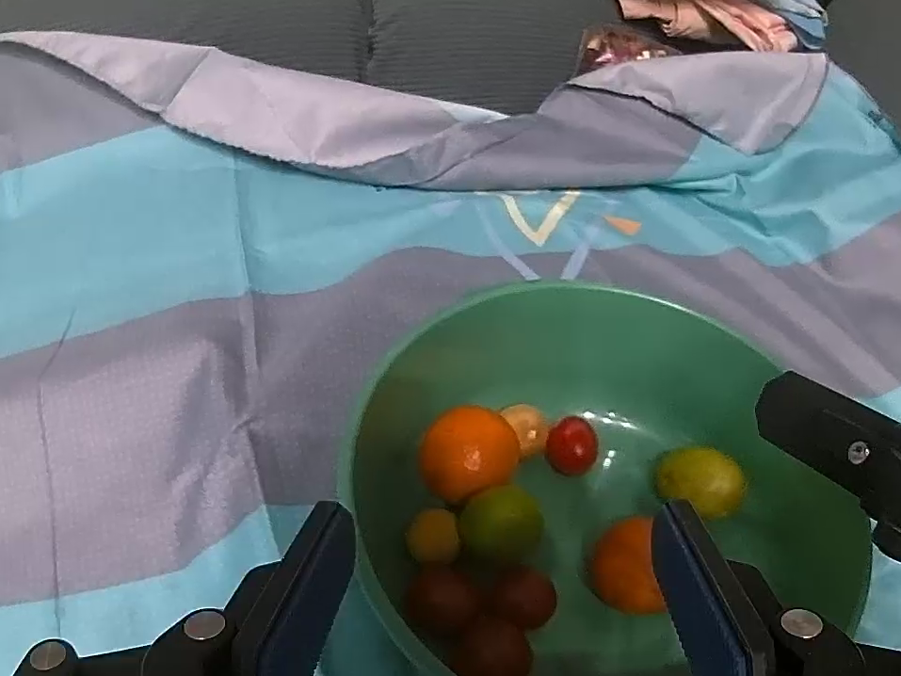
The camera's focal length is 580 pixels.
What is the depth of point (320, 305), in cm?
32.4
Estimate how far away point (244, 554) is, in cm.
20.4
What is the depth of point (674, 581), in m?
0.10
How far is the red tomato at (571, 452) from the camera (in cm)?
28.0
